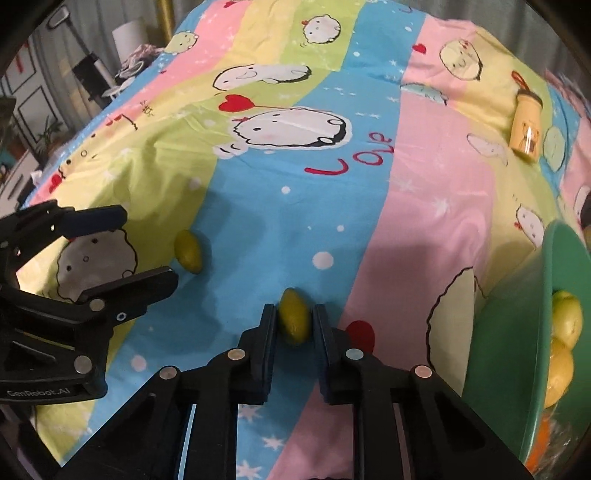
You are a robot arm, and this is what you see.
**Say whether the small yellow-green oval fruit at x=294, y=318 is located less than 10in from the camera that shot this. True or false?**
True.

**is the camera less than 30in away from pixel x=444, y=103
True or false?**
True.

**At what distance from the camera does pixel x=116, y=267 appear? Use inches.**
Close to 5.5in.

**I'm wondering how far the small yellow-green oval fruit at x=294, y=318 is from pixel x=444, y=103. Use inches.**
roughly 19.0in

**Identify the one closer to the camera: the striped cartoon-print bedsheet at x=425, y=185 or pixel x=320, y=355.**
Going with pixel x=320, y=355.

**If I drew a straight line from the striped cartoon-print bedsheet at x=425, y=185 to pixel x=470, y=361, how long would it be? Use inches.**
Best guess: 4.9in.

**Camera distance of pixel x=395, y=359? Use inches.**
Pixel x=395, y=359 sits about 4.0in away.

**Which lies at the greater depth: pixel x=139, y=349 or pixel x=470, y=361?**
Looks like pixel x=139, y=349.

